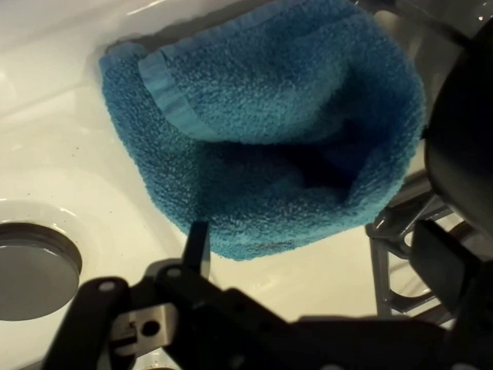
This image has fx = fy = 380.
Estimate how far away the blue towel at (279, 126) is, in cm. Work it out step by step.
True span ≈ 14.2 cm
Edge pixels: (137, 166), (422, 86)
Span in the image = √((422 − 137)² + (166 − 86)²) = 296 px
Depth = focal length × true span / span in the image = 380 × 14.2 / 296 = 18.2 cm
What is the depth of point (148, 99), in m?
0.19
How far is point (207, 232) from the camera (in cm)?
14.5
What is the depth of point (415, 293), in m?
0.45
